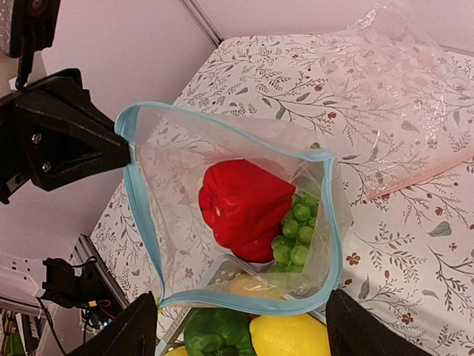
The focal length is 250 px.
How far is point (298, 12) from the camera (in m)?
0.502
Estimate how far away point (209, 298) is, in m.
0.157
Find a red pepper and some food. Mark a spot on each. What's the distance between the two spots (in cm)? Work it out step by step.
Red pepper: at (244, 200), depth ≈ 20.4 cm
Food: at (216, 331), depth ≈ 20.5 cm
Difference across the image ≈ 12.8 cm
Depth difference = 20.5 - 20.4 = 0.1 cm
Total distance = √(difference across the image² + depth difference²) = √(12.8² + 0.1²) = 12.8 cm
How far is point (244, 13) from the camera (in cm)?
59.3
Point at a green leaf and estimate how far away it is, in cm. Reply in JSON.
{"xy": [443, 229], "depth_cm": 23.5}
